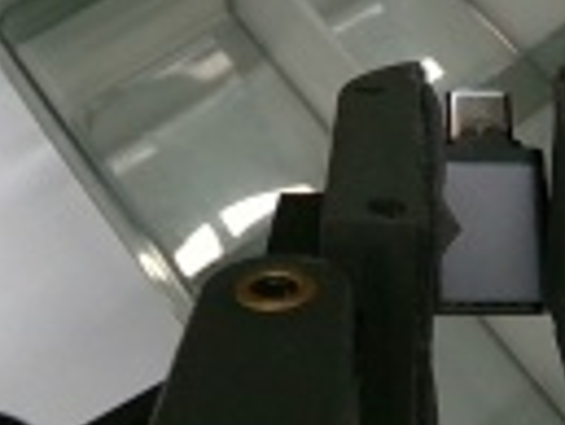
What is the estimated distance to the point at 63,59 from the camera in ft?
0.66

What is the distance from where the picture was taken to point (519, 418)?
189 mm

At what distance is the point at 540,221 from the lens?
0.10m

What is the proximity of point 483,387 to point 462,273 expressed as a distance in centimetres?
9.6

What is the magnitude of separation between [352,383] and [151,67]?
6.51 inches

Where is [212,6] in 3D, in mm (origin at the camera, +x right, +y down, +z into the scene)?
(-16, -48, 224)

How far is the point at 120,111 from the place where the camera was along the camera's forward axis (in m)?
0.22

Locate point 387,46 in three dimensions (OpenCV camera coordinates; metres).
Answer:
(0.025, -0.039, 0.223)

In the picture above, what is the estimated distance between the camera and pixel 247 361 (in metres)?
0.07

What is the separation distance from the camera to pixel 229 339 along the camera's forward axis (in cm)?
6.9

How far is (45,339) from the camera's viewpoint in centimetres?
20.3

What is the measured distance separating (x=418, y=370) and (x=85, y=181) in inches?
4.01

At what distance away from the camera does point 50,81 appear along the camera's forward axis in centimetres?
20.6

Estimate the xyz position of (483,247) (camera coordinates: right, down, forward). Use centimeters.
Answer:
(2.2, 0.4, 10.2)

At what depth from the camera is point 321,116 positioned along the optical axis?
0.21 metres
